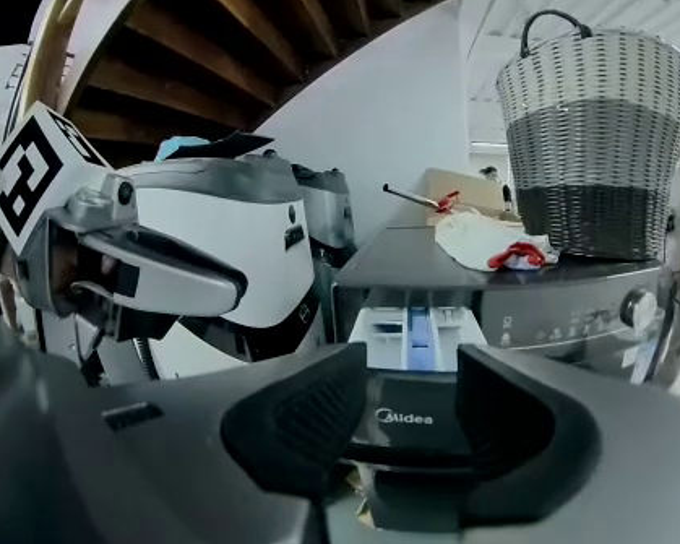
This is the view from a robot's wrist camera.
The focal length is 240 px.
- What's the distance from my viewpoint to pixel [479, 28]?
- Approx. 114.5cm.
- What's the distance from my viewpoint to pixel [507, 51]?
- Approx. 148.5cm.
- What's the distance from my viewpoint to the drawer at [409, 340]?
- Approx. 28.0cm.
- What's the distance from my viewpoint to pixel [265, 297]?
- Approx. 59.4cm.
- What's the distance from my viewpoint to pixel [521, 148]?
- Approx. 36.7cm.
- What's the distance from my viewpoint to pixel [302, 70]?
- Approx. 139.9cm.
